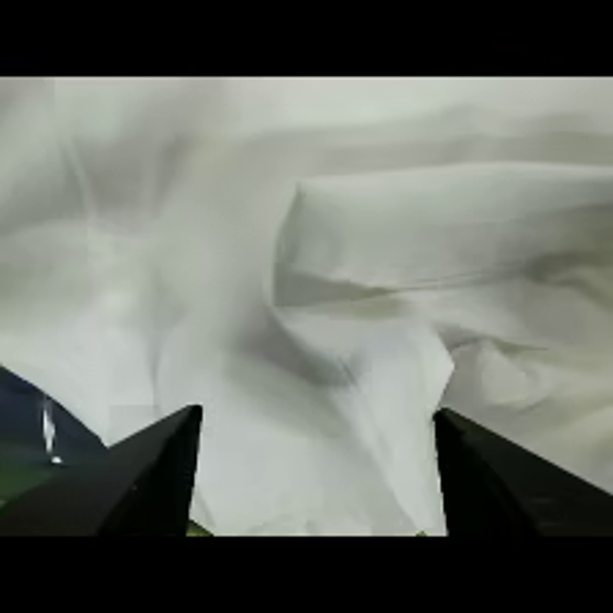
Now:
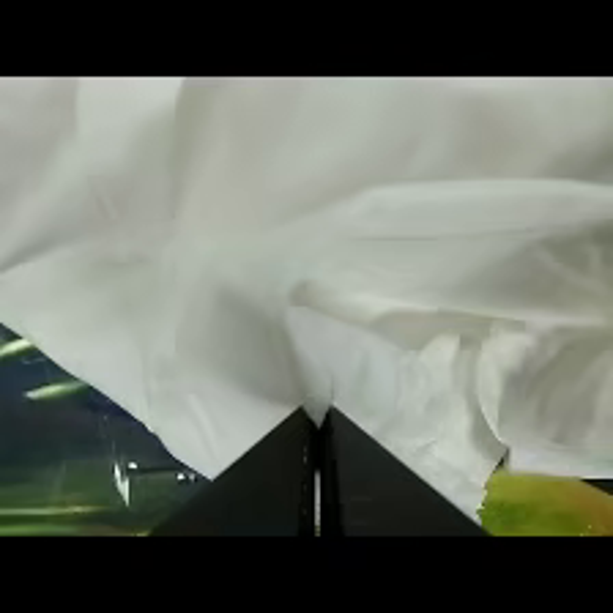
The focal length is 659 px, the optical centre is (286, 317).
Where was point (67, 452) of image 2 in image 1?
out of view
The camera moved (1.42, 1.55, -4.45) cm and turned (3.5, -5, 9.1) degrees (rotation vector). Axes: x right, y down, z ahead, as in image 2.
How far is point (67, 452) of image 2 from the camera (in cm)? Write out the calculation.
Match in image 1: out of view, so can't triangulate
Depth ≈ 30.8 cm
